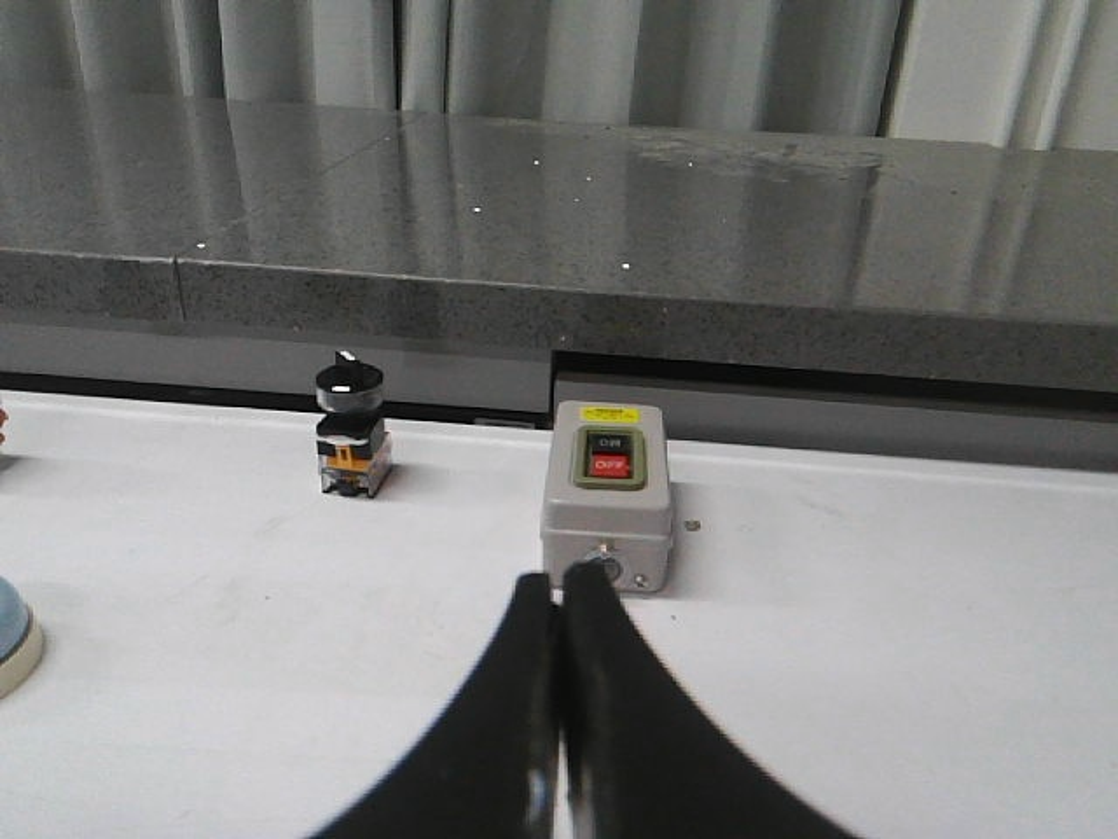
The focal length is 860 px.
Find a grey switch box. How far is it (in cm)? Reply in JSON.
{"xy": [607, 490], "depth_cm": 38.8}
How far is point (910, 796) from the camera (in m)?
0.309
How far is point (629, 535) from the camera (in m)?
0.382
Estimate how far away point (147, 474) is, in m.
0.473
